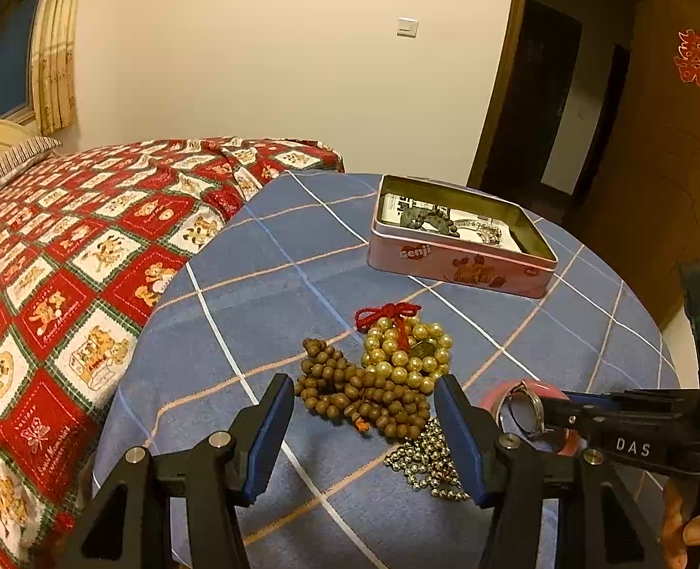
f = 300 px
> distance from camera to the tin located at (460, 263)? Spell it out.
eleven inches
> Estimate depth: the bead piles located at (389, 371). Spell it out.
seven inches
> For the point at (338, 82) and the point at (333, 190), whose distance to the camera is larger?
the point at (338, 82)
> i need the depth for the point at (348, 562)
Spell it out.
four inches
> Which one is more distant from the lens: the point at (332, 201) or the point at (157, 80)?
the point at (157, 80)
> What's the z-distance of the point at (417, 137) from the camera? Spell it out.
fifty-two inches
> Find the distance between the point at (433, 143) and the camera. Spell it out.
fifty-two inches
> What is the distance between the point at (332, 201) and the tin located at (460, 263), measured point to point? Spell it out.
seven inches
